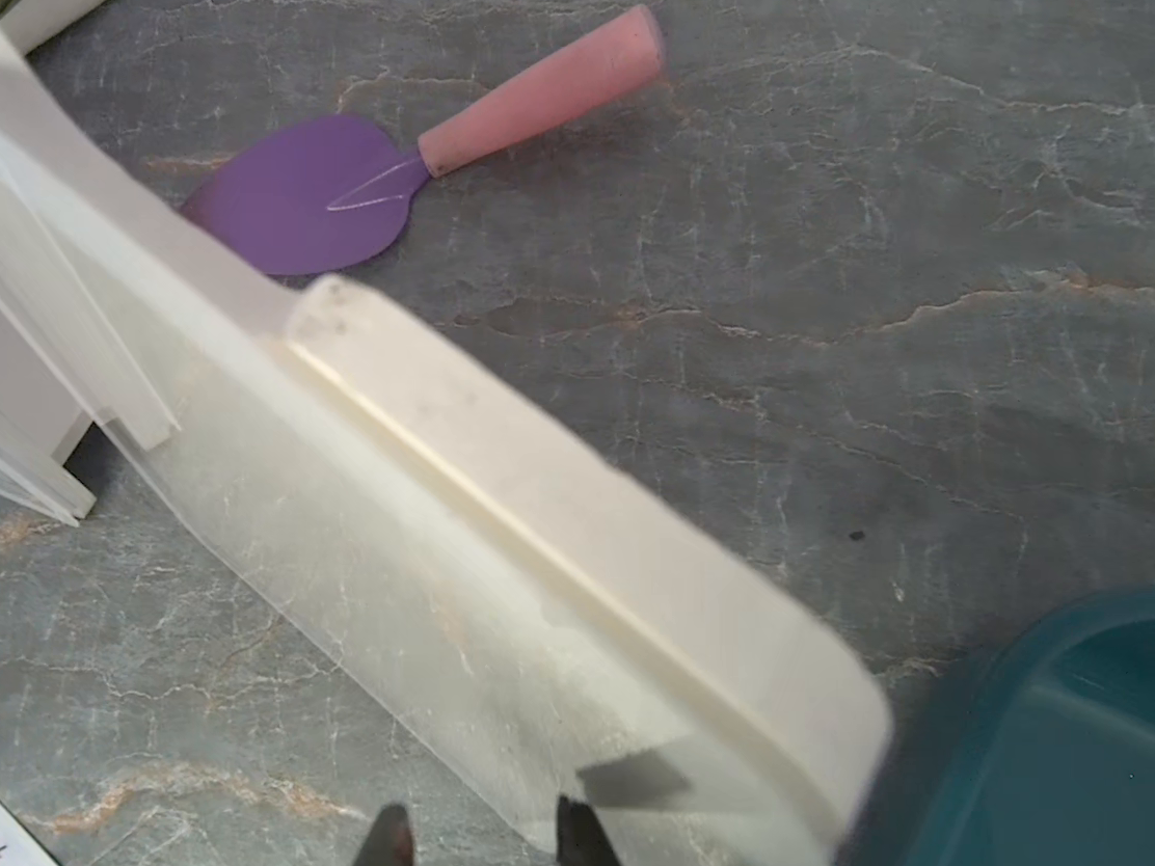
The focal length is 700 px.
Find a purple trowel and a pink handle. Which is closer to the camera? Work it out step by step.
Purple trowel: pixel (302, 204), depth ≈ 30.4 cm
Pink handle: pixel (614, 61), depth ≈ 26.7 cm
Comparison: 26.7 < 30.4
Answer: pink handle
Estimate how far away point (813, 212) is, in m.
0.278
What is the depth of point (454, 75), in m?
0.317
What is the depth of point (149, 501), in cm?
28.6
